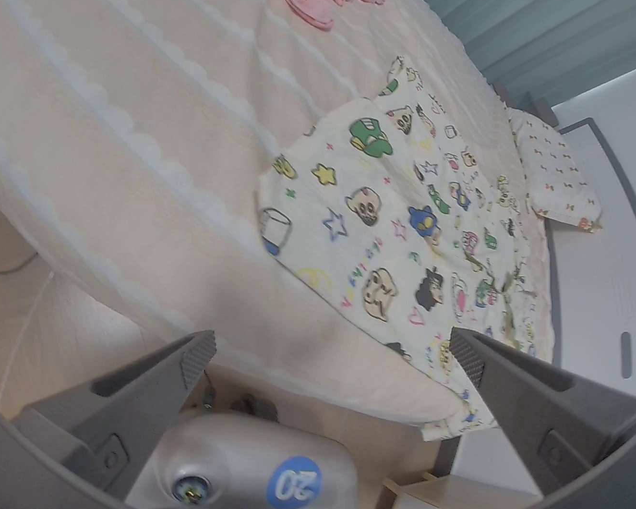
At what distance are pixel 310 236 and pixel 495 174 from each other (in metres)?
0.597

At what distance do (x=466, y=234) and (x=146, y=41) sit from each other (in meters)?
0.456

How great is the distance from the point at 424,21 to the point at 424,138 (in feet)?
2.259

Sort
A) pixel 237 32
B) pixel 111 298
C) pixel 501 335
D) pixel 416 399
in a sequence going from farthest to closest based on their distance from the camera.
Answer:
1. pixel 501 335
2. pixel 416 399
3. pixel 237 32
4. pixel 111 298

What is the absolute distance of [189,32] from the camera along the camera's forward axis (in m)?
0.154

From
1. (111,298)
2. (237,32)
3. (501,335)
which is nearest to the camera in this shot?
(111,298)

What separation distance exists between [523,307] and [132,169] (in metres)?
0.683

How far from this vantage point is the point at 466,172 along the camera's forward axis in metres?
0.395

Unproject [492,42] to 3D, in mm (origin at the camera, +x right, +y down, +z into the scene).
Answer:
(1018, -1190, 901)

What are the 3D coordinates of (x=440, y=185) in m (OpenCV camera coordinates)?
(0.178, -0.096, 0.325)

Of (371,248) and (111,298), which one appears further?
(371,248)

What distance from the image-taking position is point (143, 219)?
136mm

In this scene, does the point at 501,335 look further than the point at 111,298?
Yes

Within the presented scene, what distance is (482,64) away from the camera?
105.7 cm

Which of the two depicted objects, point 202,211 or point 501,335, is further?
point 501,335

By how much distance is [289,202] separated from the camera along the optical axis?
0.174 m

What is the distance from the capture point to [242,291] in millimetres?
166

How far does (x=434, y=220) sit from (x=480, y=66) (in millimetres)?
1626

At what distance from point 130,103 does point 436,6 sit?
163.1cm

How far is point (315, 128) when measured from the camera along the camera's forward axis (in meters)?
0.213

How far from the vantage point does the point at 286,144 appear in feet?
0.651

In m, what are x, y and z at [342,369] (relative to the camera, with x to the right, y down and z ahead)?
(0.020, 0.098, 0.206)

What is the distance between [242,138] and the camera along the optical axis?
17.4 centimetres
